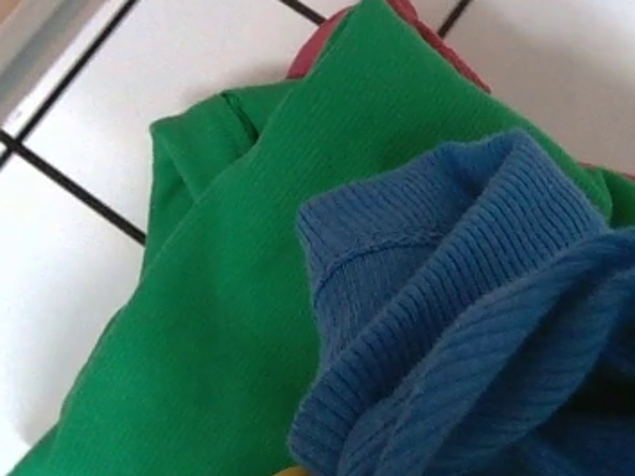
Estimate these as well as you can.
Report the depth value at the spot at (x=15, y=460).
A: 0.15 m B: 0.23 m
B: 0.23 m
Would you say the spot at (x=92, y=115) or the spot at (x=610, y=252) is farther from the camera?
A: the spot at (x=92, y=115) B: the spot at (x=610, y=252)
A: the spot at (x=92, y=115)
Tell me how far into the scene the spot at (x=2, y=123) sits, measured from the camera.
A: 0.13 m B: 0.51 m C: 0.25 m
C: 0.25 m
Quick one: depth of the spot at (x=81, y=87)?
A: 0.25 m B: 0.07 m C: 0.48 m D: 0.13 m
A: 0.25 m
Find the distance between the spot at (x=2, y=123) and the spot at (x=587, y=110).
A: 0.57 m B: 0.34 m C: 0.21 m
C: 0.21 m
